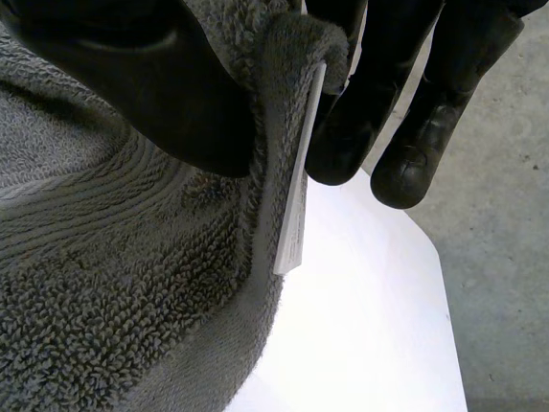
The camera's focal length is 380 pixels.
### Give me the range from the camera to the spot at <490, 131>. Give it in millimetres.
around 620 millimetres

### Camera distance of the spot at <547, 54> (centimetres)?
around 56.0 centimetres

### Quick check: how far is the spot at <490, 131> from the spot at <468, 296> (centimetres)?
around 32.2 centimetres

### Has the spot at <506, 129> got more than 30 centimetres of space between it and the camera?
yes

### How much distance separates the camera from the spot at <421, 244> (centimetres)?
around 63.4 centimetres

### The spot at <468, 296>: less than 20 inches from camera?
no

